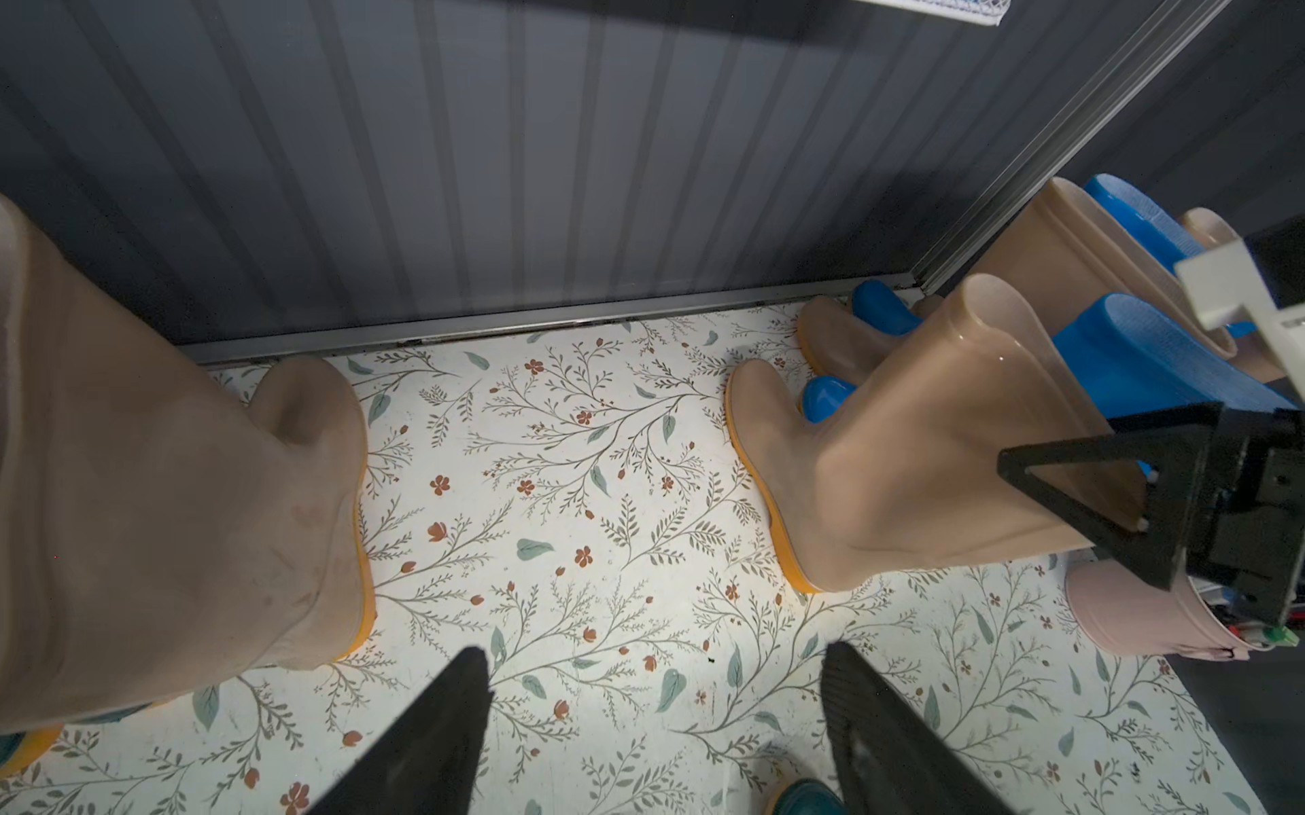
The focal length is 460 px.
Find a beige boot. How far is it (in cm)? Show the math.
Position in the image: (885, 494)
Endpoints: (769, 509), (1083, 390)
Apparent size = √((1083 − 769)² + (509 − 390)²) = 336 px
True size ≈ 25.2 cm
Depth = focal length × true size ÷ apparent size = 460 × 25.2 ÷ 336 = 34.5 cm
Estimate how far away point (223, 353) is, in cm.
41.7
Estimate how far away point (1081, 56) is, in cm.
48.5
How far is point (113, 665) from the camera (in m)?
0.138
